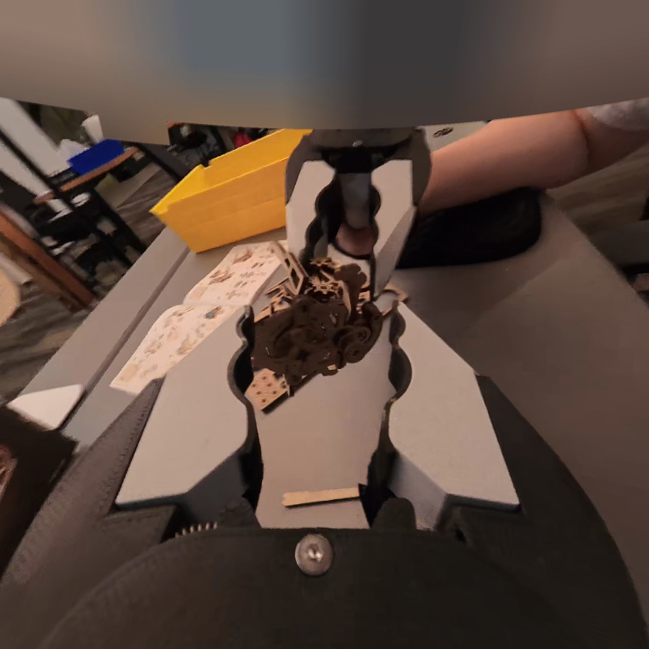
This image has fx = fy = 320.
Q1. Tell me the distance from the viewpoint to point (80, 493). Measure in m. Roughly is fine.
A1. around 0.06 m

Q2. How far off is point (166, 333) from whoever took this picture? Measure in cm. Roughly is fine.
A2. around 43 cm

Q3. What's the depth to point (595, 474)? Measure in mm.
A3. around 168 mm

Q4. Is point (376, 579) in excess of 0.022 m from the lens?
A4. yes

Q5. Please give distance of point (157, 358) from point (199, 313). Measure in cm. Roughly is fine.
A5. around 8 cm

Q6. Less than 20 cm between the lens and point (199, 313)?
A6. no

